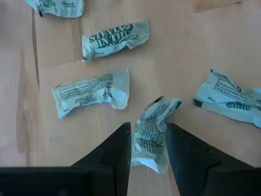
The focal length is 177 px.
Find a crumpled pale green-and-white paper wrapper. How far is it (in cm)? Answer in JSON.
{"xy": [152, 133], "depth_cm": 11.3}
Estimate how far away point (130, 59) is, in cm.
13.2
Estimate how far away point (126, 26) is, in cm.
12.7
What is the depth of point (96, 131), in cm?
12.7
